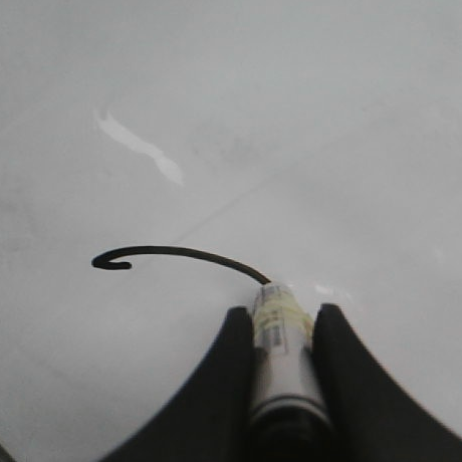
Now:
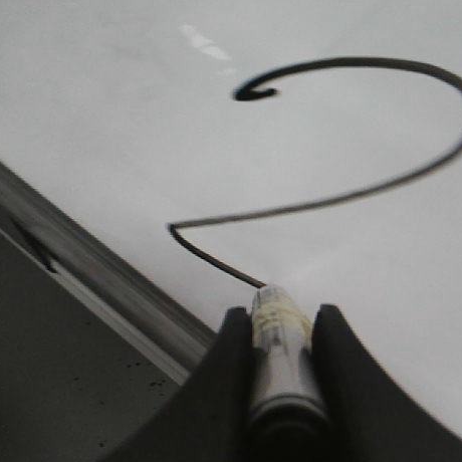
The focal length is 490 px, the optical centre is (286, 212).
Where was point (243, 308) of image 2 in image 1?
on the gripper
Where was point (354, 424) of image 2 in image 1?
on the gripper
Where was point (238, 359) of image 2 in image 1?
on the gripper
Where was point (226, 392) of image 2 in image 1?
on the gripper
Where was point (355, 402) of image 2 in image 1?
on the gripper
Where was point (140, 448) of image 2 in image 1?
on the gripper
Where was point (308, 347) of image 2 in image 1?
on the gripper
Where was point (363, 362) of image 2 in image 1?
on the gripper
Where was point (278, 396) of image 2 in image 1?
on the gripper
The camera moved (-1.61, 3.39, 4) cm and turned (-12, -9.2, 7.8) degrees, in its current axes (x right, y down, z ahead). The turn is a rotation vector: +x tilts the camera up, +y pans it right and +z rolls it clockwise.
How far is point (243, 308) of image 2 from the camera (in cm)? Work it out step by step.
In image 1: it moves with the camera, so can't triangulate
Depth ≈ 11.4 cm
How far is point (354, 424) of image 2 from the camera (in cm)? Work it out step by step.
In image 1: it moves with the camera, so can't triangulate
Depth ≈ 6.9 cm
